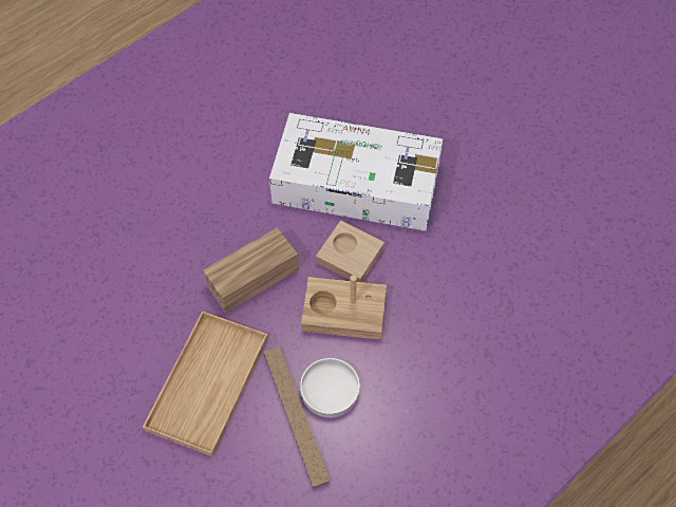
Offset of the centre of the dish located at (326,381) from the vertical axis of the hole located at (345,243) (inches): 7.2
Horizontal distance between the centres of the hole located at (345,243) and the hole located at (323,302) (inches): 3.4
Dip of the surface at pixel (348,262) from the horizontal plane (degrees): 0
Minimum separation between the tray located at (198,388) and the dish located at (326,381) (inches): 2.3
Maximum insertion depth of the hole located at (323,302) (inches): 0.7
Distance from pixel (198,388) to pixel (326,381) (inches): 5.7
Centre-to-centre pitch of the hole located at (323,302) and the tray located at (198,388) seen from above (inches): 6.3
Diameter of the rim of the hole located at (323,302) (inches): 1.2
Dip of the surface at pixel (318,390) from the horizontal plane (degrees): 0
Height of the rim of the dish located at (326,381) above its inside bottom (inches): 0.4
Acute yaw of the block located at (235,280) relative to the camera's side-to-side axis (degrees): 34
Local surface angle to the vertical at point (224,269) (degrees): 90
